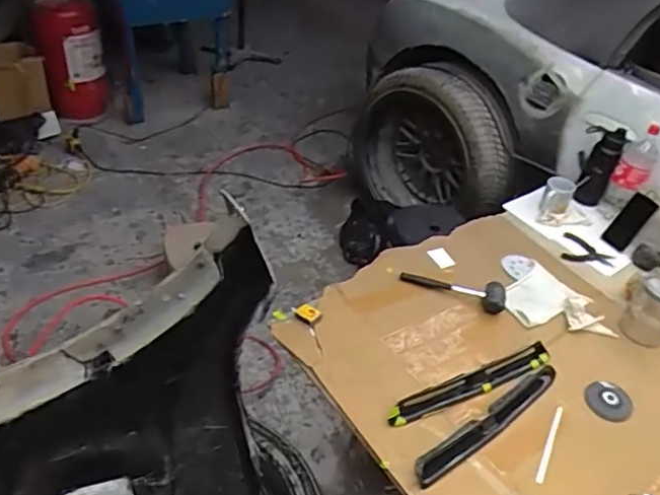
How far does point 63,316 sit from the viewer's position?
1.836 meters

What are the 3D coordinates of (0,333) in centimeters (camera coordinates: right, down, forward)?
(-103.5, 26.9, 177.0)

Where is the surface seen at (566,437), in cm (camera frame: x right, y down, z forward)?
(46.0, 37.0, 110.5)

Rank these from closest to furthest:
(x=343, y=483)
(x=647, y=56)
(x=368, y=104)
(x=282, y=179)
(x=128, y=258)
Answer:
(x=343, y=483) < (x=647, y=56) < (x=128, y=258) < (x=368, y=104) < (x=282, y=179)

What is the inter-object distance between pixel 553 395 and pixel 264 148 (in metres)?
2.008

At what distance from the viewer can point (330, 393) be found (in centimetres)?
112.9

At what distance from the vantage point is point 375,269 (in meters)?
1.405

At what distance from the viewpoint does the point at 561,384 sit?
3.880 ft

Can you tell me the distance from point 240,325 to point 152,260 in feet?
4.045

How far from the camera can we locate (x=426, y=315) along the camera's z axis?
1324mm

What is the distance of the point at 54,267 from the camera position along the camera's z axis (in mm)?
2022

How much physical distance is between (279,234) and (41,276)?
0.900m

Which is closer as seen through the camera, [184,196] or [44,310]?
[44,310]

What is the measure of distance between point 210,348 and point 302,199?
158.0cm

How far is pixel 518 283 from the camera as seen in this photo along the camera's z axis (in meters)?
1.439

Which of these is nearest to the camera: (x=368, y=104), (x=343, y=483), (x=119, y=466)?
(x=119, y=466)

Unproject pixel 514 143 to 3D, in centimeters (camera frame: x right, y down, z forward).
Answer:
(66.7, -37.6, 203.6)

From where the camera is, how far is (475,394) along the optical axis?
1.151 meters

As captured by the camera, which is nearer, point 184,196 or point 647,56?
point 647,56

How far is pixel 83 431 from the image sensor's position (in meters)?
0.939

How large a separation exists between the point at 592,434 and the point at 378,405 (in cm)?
42.8

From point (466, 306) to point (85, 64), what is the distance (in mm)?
2128
